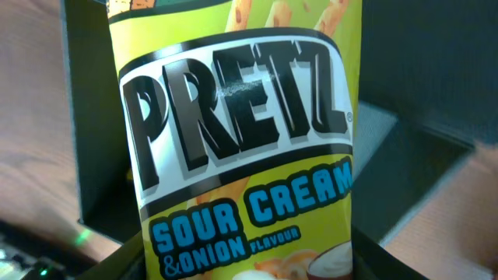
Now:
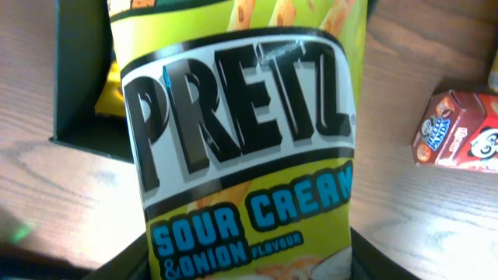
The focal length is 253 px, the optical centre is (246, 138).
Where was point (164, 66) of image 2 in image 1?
moved
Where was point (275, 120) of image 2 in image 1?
moved
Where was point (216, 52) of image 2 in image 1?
moved
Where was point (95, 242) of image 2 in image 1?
hidden
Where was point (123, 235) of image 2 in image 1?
hidden
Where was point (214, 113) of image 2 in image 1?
moved
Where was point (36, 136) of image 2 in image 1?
hidden
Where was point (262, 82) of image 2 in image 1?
moved
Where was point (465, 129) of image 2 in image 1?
out of view
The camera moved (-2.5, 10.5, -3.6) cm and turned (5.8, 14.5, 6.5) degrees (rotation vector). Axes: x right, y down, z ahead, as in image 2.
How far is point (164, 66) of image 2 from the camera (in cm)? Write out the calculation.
Same point in image 1: it moved, so can't triangulate
Depth ≈ 6.0 cm
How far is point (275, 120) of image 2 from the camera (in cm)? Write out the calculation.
Same point in image 1: it moved, so can't triangulate
Depth ≈ 5.9 cm
